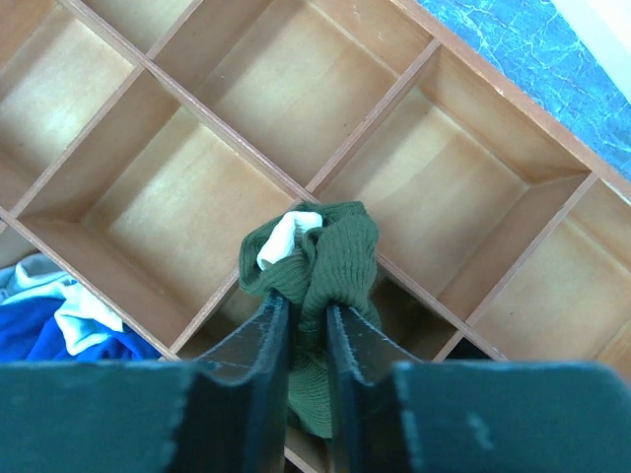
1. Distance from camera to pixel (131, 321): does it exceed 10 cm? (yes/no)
yes
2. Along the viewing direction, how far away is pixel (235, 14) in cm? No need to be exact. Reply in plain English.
It's 18 cm away.
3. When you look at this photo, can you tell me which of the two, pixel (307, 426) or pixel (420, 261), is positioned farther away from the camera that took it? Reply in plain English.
Pixel (420, 261) is deeper.
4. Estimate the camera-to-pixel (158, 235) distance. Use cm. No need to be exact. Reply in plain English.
About 20 cm.
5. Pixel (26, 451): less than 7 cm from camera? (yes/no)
yes
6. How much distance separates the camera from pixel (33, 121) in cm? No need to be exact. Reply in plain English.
About 20 cm from the camera.
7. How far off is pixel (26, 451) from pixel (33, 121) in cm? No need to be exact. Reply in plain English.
It's about 22 cm.
